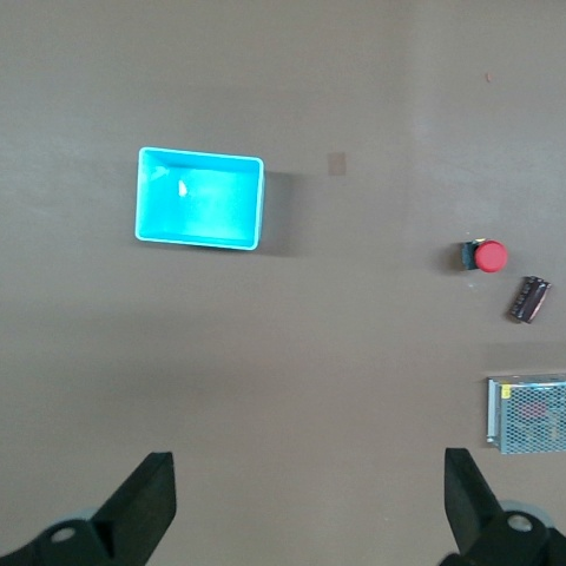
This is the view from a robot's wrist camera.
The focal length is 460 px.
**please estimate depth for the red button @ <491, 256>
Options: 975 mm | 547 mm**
547 mm

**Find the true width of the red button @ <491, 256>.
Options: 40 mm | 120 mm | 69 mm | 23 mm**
40 mm

